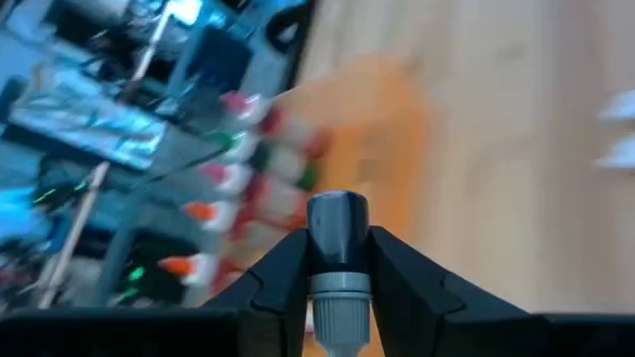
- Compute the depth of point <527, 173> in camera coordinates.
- 0.22 metres.
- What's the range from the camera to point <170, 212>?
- 2.91 metres.
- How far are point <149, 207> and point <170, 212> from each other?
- 0.17 metres.
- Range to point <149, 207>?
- 2.84 metres.
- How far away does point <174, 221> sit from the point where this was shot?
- 2.89 metres.
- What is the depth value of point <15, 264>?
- 2.44 metres.
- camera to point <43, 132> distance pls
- 2.64 metres.
